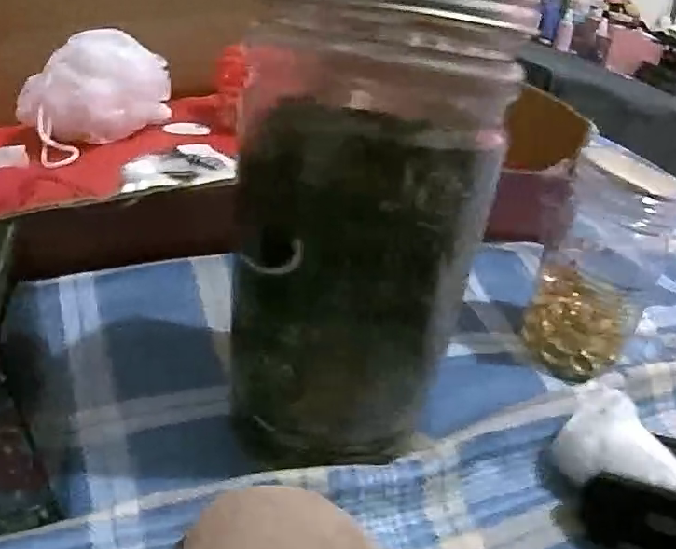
Between the big dark jar at pixel <354, 209> and the spot at pixel <524, 522>, the lens is nearest to the big dark jar at pixel <354, 209>.
The spot at pixel <656, 410> and the spot at pixel <404, 430> differ in depth, and the closer of them is the spot at pixel <404, 430>.
The camera is separated from the spot at pixel <53, 460> by 11 centimetres.
The spot at pixel <510, 367> is at a depth of 20 centimetres.
The direct distance between the big dark jar at pixel <354, 209> and the spot at pixel <404, 430> works out to 7 centimetres.
The spot at pixel <59, 156> sits 31 centimetres from the camera.
